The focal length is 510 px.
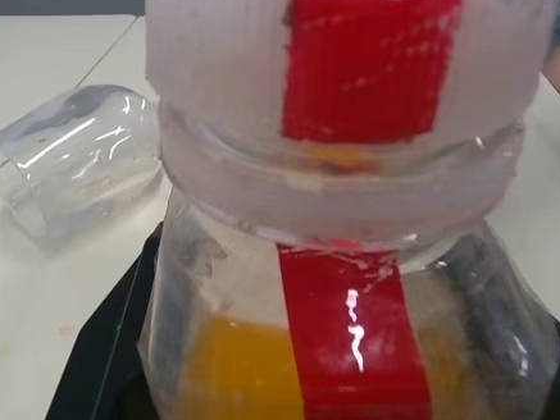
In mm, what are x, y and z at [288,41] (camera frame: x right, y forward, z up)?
(1, 65, 22)

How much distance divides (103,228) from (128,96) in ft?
0.248

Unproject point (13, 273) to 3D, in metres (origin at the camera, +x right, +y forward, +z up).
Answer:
(-0.137, 0.255, -0.033)

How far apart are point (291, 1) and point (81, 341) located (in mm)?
52

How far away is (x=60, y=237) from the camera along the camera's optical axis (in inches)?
10.77

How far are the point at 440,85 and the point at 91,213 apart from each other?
0.246 m

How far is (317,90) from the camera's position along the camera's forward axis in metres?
0.067

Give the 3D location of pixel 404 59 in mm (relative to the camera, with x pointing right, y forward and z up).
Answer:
(16, 65, 20)

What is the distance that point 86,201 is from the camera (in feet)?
0.876

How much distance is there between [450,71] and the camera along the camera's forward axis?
67 mm

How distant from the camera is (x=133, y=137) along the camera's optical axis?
27.5cm

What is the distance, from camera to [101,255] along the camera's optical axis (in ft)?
0.870

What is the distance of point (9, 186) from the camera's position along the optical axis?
0.238 meters

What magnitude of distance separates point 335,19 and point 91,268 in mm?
228

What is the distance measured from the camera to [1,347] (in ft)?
0.721

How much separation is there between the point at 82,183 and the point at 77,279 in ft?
0.161

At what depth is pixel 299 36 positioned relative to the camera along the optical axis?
65 millimetres
